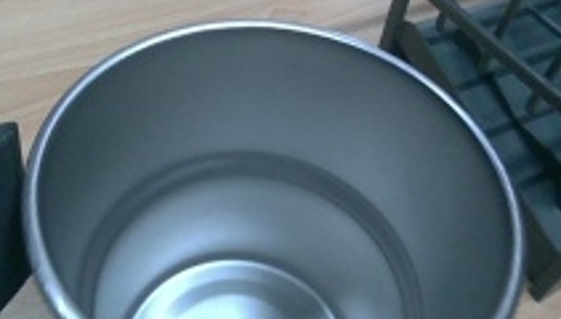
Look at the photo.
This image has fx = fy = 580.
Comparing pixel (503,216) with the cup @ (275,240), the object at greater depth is the cup @ (275,240).
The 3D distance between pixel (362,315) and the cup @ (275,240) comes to 2.7 centimeters.
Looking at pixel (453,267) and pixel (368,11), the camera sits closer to pixel (453,267).
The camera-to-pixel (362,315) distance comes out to 13.8 centimeters.
